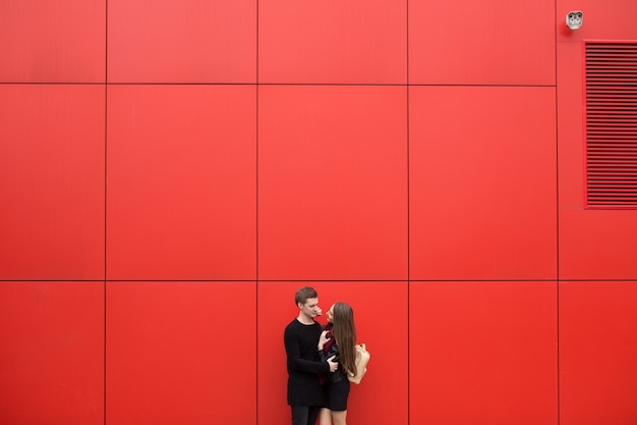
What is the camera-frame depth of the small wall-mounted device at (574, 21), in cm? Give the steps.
Edge pixels: (574, 11), (574, 30)
Actual size across the line of sight ~ 20.7 cm
Size in pixels = 30 - 11 = 19 px
Focal length ~ 640 px
Distance from the camera = focal length * actual size / size in pixels = 640 * 20.7 / 19 = 697.3 cm
